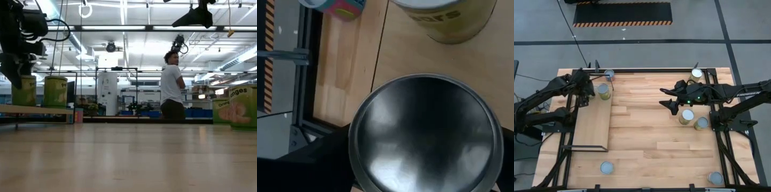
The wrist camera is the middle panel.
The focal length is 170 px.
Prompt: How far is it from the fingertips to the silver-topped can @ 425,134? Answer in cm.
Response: 1.8 cm

